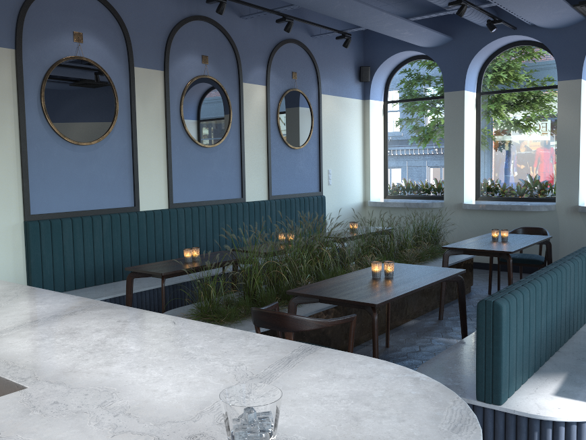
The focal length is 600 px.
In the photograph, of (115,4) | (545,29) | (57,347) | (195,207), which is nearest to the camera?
(57,347)

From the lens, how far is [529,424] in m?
2.82

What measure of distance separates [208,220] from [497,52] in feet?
17.3

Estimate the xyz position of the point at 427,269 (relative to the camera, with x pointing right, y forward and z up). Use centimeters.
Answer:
(108, 482, -40)

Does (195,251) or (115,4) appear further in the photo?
(115,4)

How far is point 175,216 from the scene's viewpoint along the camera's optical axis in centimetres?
670

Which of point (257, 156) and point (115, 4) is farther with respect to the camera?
point (257, 156)

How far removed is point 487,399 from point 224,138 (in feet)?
16.9

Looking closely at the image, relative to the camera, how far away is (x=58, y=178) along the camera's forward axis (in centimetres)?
560

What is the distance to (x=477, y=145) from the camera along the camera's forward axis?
947 centimetres

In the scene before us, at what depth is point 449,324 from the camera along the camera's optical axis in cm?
600

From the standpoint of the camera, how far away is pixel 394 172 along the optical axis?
1039 centimetres

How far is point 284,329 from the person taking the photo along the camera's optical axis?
3.35m

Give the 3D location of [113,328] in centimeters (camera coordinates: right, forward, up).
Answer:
(-56, 186, -34)

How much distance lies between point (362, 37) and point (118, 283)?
20.1ft

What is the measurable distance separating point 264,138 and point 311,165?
113 centimetres

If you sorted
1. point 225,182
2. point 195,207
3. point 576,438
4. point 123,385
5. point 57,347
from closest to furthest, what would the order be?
point 123,385, point 57,347, point 576,438, point 195,207, point 225,182

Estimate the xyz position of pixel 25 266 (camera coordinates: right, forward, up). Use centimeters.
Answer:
(-244, 538, -42)

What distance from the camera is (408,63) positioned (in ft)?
33.0

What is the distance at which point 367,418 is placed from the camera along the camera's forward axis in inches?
46.7

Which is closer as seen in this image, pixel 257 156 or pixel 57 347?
pixel 57 347

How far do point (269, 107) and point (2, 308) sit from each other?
6212mm

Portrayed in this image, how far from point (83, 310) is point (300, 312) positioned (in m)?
2.68
